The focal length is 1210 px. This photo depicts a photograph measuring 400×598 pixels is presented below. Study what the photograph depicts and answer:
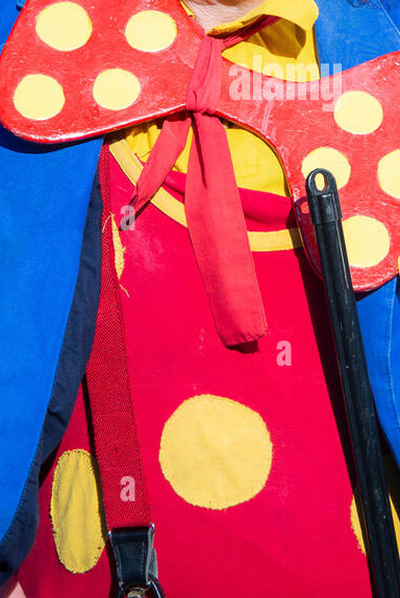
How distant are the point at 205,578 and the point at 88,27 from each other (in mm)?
881

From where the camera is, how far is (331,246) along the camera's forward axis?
1730 mm

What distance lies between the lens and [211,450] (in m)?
1.80

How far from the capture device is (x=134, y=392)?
1832mm

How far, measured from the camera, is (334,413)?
1.82m

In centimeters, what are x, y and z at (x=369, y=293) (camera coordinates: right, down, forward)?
(25, -1, 181)

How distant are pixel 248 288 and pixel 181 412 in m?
0.21

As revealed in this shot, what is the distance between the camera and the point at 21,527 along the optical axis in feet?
5.58

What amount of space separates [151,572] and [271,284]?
1.44 feet

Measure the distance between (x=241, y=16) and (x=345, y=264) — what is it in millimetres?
543

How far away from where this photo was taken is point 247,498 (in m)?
1.81

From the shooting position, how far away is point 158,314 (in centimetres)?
184

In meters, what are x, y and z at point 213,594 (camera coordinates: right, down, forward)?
(0.02, 0.42, 1.81)

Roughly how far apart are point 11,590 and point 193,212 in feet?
1.98

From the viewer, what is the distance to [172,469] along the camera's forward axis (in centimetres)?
181

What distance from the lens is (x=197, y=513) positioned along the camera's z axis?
1.81m

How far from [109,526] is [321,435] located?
0.33m

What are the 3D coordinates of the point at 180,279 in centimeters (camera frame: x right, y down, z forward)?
(-3, -3, 184)
